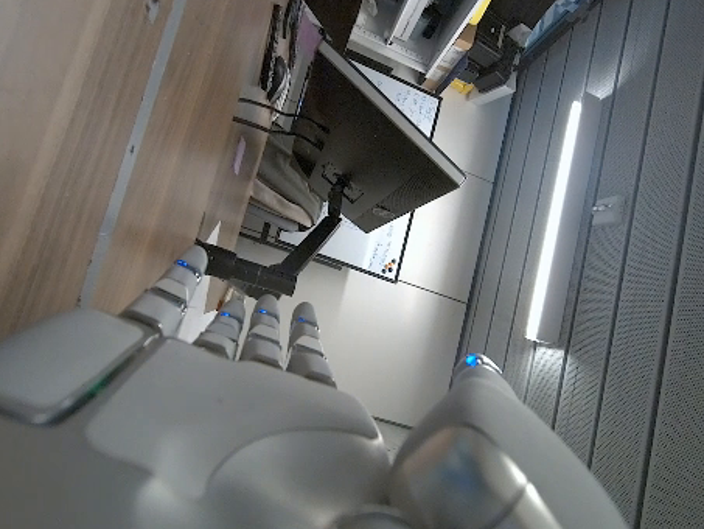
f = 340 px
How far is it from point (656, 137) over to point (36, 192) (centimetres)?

about 206.0 centimetres

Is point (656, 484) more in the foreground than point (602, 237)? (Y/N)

Y

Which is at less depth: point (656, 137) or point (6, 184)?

point (6, 184)

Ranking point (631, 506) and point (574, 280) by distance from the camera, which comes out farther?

point (574, 280)

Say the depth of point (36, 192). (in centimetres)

about 16.4 centimetres

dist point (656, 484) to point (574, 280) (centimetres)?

about 81.9 centimetres

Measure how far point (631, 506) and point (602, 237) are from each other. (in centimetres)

about 100.0 centimetres

